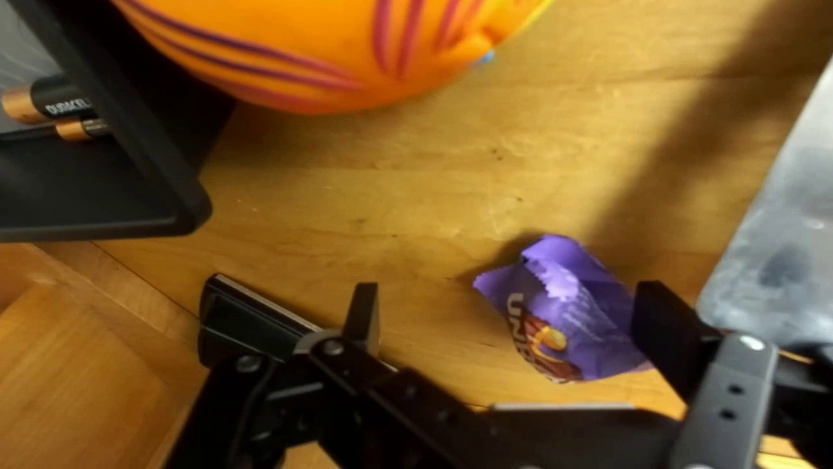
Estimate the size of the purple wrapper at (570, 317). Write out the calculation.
Physical span: about 5.0 cm
Opposite edges: (524, 249), (610, 376)
Apparent span = sqrt((610 - 524)^2 + (376 - 249)^2) = 153 px
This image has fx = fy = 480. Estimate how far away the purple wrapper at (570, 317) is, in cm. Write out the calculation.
Distance from the camera = focal length * physical span / apparent span = 480 * 5.0 / 153 = 15.7 cm
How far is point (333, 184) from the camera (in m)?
0.17
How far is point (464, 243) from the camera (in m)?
0.18
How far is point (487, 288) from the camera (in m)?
0.18
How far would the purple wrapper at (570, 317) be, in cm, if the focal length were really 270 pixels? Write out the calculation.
Distance from the camera = focal length * physical span / apparent span = 270 * 5.0 / 153 = 8.8 cm
